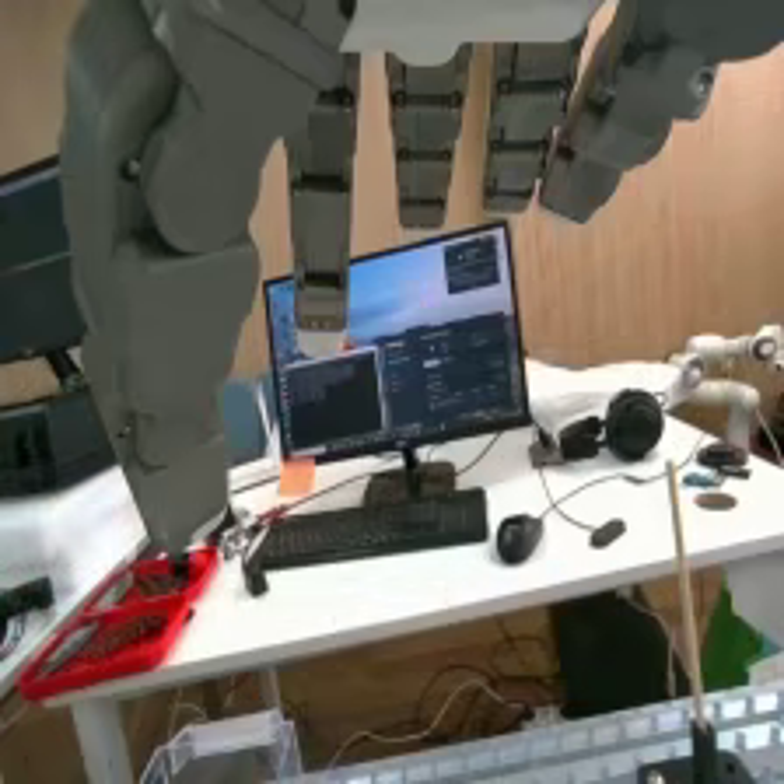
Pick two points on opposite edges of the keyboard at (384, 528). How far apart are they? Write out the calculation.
Real size ≈ 42.4 cm
Edges: (261, 546), (483, 515)
Size in pixels = √((483 − 261)² + (546 − 515)²) = 224 px
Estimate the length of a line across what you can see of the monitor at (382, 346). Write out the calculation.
Real size ≈ 53.5 cm
Edges: (275, 365), (520, 324)
Size in pixels = √((520 − 275)² + (365 − 324)²) = 248 px
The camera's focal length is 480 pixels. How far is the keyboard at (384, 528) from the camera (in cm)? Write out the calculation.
Depth = focal length × real size ÷ size in pixels = 480 × 42.4 ÷ 224 = 90.9 cm
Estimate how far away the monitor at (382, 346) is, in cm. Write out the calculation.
Depth = focal length × real size ÷ size in pixels = 480 × 53.5 ÷ 248 = 103.5 cm
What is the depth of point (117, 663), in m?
0.665
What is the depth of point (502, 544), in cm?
74.1
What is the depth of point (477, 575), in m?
0.721
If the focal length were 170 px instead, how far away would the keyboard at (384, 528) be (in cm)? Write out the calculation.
Depth = focal length × real size ÷ size in pixels = 170 × 42.4 ÷ 224 = 32.2 cm
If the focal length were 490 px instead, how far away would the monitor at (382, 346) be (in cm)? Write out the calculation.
Depth = focal length × real size ÷ size in pixels = 490 × 53.5 ÷ 248 = 105.7 cm
